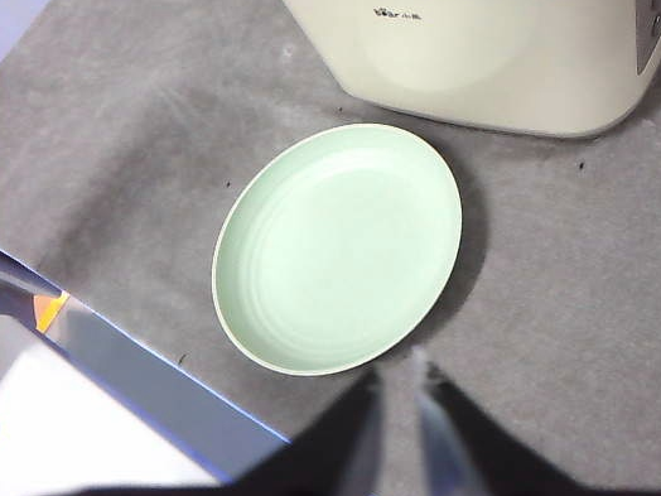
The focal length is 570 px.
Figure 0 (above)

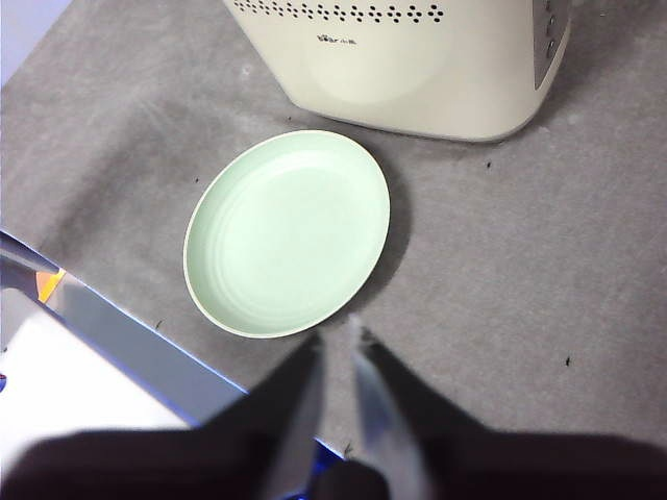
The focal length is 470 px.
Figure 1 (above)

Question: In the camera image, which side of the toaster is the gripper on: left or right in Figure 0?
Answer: left

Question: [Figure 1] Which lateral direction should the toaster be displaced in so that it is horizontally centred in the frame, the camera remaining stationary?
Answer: left

